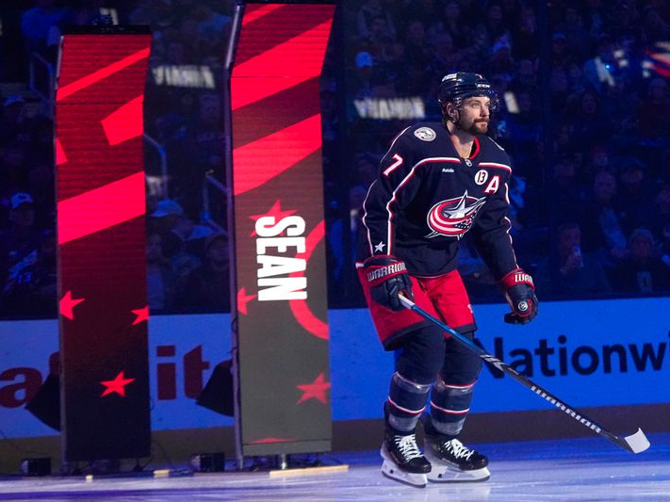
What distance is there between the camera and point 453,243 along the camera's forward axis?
1060 cm

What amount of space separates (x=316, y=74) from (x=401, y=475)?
8.17ft

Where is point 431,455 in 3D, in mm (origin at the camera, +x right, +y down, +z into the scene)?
(386, 822, 10603)

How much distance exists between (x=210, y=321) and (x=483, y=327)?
1718mm

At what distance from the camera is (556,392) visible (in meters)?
15.3

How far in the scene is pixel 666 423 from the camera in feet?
51.1

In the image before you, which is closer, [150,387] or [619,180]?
[150,387]

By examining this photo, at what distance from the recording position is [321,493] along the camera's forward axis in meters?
10.1

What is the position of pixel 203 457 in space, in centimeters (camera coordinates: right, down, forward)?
(-61, 95, 1215)

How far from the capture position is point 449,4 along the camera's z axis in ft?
54.3

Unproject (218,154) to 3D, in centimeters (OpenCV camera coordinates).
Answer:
(-69, -57, 1565)

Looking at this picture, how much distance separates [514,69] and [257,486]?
247 inches

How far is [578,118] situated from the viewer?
16.6 metres

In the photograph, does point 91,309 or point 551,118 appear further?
point 551,118

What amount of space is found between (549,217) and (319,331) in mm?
4567

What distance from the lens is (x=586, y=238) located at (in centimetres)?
1644

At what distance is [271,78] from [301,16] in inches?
13.1

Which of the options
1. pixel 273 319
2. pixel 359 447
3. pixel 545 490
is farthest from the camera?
pixel 359 447

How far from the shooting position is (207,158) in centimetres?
1561

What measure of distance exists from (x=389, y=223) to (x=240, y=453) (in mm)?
2196

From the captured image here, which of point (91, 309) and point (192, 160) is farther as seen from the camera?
point (192, 160)

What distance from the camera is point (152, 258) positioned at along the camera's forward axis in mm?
15160

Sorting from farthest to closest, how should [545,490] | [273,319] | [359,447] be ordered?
[359,447] > [273,319] > [545,490]
